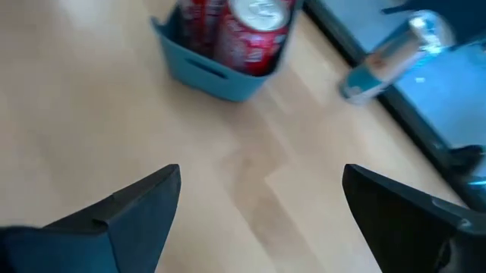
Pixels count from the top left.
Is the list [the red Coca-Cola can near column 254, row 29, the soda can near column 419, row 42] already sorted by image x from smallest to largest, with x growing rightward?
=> Yes
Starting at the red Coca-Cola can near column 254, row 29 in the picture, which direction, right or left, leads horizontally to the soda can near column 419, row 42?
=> Right
